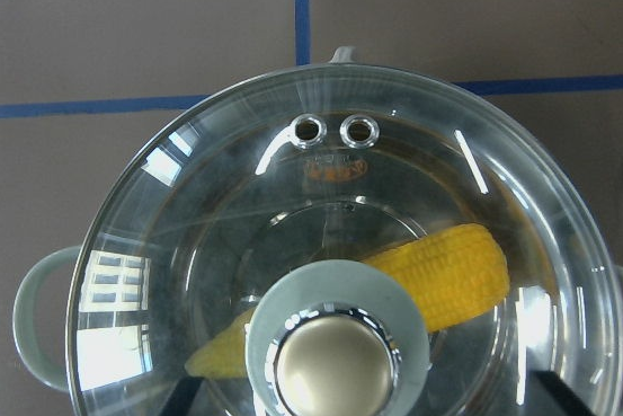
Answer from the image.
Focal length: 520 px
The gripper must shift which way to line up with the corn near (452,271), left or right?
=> right
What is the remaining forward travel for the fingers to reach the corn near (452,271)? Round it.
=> 0.11 metres
